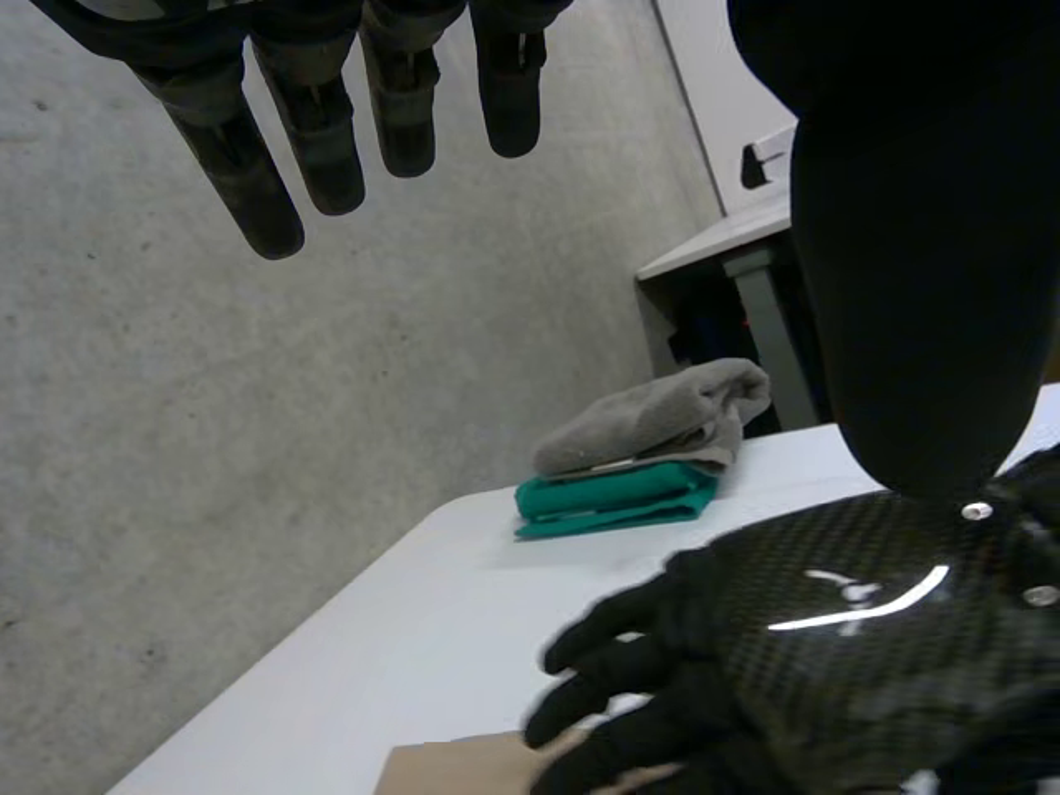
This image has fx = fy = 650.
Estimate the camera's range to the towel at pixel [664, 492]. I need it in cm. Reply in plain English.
The towel at pixel [664, 492] is at a depth of 59.9 cm.
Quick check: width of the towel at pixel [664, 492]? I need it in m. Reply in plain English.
Edge to edge, the towel at pixel [664, 492] spans 0.052 m.
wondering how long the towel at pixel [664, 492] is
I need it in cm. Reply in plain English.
From one end to the other, the towel at pixel [664, 492] is roughly 20.5 cm.
